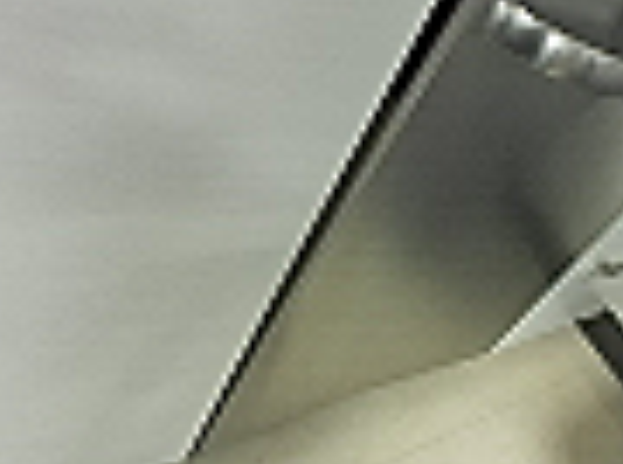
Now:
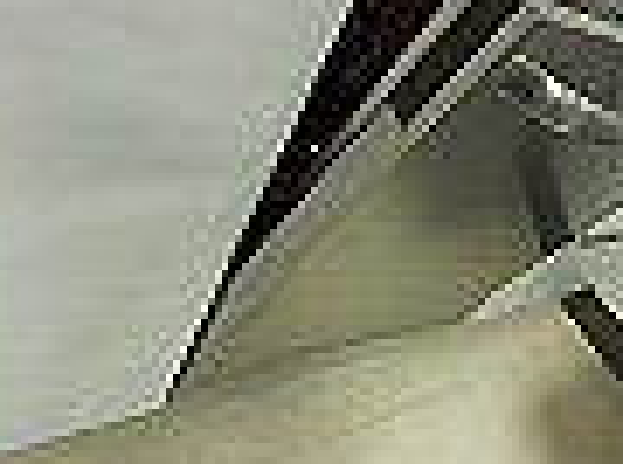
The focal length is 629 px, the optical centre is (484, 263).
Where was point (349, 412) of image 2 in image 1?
[372, 451]
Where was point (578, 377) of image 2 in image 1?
[600, 406]
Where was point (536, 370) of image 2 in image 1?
[557, 399]
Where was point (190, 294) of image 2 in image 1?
[218, 352]
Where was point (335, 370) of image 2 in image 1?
[357, 407]
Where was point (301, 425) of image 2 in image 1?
out of view
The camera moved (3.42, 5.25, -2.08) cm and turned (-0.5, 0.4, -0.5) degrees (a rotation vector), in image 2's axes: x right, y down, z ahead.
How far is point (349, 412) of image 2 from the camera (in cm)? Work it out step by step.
In image 1: (372, 451)
Lens distortion: small
Corrected for the turn = (372, 451) rotated by (0.5, -0.4, 0.5) degrees = (366, 444)
Disparity in y = 444 − 412 = 32 px
Pixels from centre = 444 − 263 = 181 px
Depth = (focal length × move down − pixels from centre × move ahead) / disparity = (629 × 5.25 − 181 × (-2.08)) / 32 = (3302.25 − (-376.48)) / 32 = 3678.73 / 32 = 115.0 cm
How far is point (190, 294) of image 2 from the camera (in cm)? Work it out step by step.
In image 1: (218, 352)
Lens distortion: small
Corrected for the turn = (218, 352) rotated by (0.5, -0.4, 0.5) degrees = (212, 344)
Disparity in y = 344 − 294 = 50 px
Pixels from centre = 344 − 263 = 81 px
Depth = (focal length × move down − pixels from centre × move ahead) / disparity = (629 × 5.25 − 81 × (-2.08)) / 50 = (3302.25 − (-168.48)) / 50 = 3470.73 / 50 = 69.4 cm
